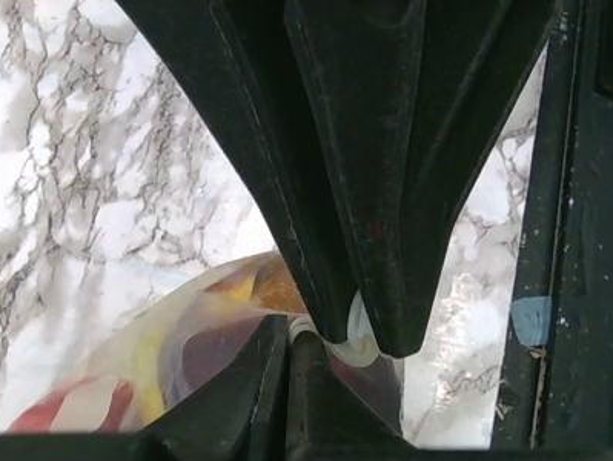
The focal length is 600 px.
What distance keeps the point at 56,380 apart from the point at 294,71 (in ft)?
1.022

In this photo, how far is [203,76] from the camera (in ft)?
0.304

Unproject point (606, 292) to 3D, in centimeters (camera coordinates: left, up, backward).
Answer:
(-19.8, -4.1, -39.2)

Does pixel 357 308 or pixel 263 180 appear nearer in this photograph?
pixel 263 180

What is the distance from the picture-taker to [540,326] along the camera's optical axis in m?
0.385

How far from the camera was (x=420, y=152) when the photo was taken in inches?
4.15

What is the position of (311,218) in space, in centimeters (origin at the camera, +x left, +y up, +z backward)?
(-0.1, 0.2, -10.9)

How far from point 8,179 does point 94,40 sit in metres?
0.123

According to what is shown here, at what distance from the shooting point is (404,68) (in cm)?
7.8

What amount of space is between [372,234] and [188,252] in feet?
0.985

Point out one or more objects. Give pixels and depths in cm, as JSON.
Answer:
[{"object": "zipper", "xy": [361, 348], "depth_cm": 12.8}]

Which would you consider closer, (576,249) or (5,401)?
(5,401)

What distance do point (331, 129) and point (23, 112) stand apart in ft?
1.289

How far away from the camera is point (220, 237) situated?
392 millimetres

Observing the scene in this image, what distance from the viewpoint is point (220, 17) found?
0.083 m

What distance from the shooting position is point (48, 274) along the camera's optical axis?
1.233ft

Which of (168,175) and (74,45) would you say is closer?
(168,175)

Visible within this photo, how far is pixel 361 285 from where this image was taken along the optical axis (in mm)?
110
